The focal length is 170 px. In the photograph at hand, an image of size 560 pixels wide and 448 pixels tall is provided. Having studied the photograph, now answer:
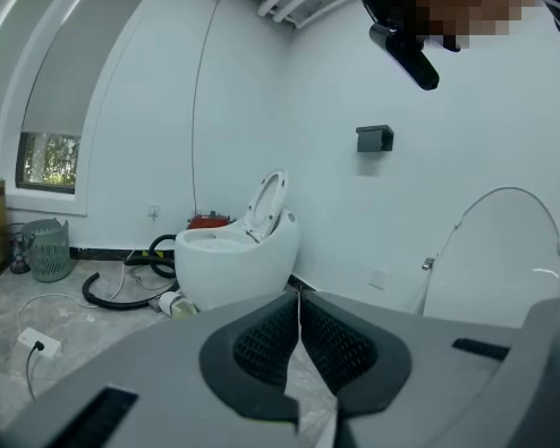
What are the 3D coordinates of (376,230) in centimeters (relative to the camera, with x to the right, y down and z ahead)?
(51.7, 4.4, 83.3)

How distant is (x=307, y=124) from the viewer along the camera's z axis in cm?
122.5

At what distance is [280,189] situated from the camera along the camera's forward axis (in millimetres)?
898

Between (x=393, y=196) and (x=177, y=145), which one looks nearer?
(x=393, y=196)

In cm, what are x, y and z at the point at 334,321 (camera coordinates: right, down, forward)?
(2.6, 4.9, 7.8)

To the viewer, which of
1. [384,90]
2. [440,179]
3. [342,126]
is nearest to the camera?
[440,179]

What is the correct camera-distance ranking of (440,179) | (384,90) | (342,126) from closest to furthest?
1. (440,179)
2. (384,90)
3. (342,126)

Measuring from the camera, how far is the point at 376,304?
2.693ft

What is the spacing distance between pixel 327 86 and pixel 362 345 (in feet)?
5.003

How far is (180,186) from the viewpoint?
1.327 meters

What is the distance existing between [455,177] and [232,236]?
126.2cm

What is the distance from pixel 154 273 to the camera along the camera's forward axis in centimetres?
114.4

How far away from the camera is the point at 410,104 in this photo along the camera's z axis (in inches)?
24.60

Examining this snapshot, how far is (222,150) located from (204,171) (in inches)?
9.87

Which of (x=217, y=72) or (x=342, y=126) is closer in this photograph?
(x=342, y=126)

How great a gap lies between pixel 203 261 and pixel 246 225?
1.422 ft

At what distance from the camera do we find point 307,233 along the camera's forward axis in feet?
4.062

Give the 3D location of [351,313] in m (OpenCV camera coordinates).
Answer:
(0.035, 0.046, 0.078)

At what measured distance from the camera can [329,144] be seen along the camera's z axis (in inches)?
42.04

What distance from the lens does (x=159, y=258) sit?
1.184 meters

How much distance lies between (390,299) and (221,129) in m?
1.772

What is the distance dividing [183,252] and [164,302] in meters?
0.311

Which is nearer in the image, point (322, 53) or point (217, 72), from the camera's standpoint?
point (322, 53)
